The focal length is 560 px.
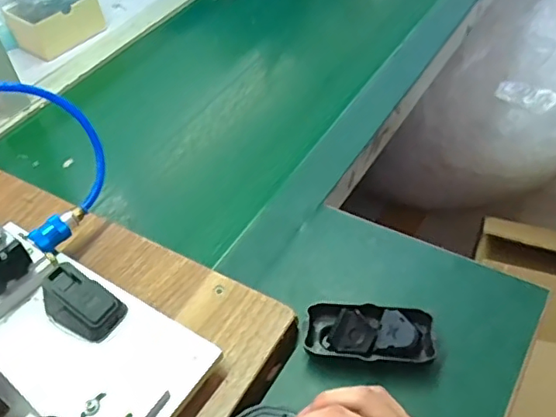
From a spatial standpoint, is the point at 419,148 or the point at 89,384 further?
the point at 419,148

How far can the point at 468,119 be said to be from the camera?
116.8 centimetres

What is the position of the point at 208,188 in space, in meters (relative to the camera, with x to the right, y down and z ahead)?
(-0.083, -0.024, 0.675)

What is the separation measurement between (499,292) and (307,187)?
232 mm

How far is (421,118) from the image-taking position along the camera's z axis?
1.241m

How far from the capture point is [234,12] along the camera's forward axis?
40.06 inches

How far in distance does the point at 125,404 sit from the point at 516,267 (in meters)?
0.908

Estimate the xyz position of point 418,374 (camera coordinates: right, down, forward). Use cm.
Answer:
(12.0, 14.2, 47.9)

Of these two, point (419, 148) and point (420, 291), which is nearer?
point (420, 291)

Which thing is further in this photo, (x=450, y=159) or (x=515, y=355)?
(x=450, y=159)

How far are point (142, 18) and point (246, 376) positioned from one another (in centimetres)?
70.3

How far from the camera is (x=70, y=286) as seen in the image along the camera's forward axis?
470mm

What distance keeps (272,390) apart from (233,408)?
56 millimetres

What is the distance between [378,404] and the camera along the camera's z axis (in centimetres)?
39.7

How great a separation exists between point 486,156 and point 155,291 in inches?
36.30

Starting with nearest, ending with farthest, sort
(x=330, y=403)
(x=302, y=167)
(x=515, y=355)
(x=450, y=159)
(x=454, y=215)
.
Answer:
1. (x=330, y=403)
2. (x=515, y=355)
3. (x=302, y=167)
4. (x=450, y=159)
5. (x=454, y=215)

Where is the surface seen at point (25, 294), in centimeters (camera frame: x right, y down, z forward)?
(-22.3, 7.6, 49.5)

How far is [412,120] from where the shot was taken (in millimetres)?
1257

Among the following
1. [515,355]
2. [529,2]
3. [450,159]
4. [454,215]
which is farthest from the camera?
[454,215]

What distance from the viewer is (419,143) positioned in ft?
4.298

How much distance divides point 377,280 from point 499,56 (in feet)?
2.593

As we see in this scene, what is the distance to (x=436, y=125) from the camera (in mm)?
1221

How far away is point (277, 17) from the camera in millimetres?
1051
